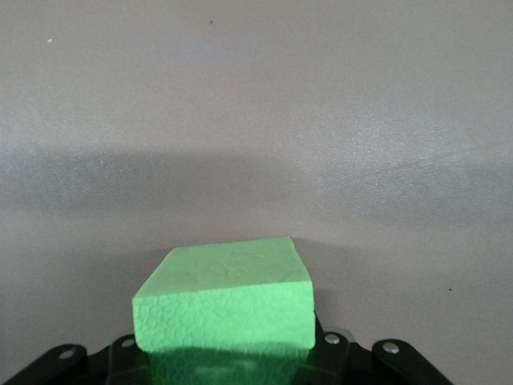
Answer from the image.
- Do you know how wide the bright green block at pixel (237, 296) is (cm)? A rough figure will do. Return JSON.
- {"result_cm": 6}
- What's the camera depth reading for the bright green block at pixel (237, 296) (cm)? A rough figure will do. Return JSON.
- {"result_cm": 11}
